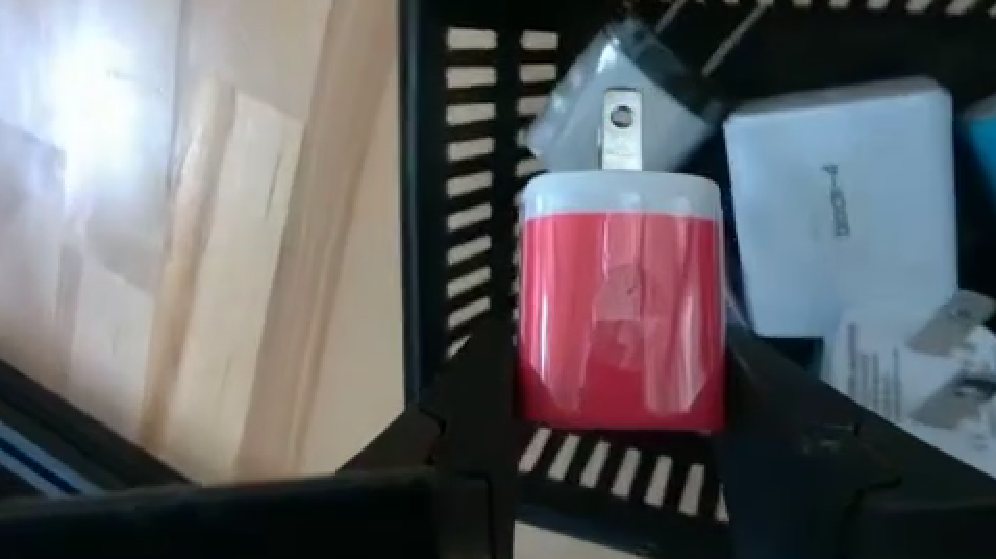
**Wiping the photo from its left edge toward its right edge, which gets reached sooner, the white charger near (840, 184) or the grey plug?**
The grey plug.

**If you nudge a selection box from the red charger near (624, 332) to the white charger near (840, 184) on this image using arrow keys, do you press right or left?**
Right.

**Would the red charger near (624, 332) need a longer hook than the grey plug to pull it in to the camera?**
No.

